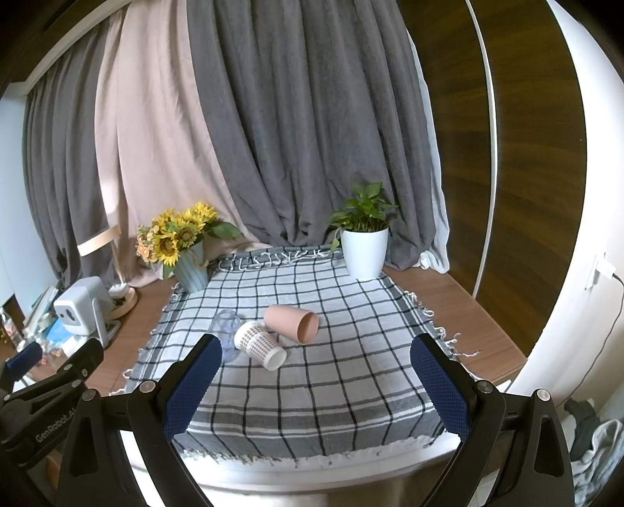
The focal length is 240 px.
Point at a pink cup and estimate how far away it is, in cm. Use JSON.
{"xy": [293, 323], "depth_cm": 47.1}
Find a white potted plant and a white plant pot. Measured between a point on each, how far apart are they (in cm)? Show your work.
White potted plant: at (360, 224), depth ~ 65.3 cm
White plant pot: at (362, 249), depth ~ 64.4 cm
Gap across the image ~ 6.9 cm
Depth gap = 65.3 - 64.4 = 0.9 cm
Distance = sqrt(gap across the image**2 + depth gap**2) = sqrt(6.9**2 + 0.9**2) = 7.0 cm
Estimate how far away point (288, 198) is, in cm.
75.2
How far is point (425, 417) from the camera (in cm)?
32.8
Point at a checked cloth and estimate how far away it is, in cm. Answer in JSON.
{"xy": [347, 391], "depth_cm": 37.9}
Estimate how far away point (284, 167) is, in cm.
70.5
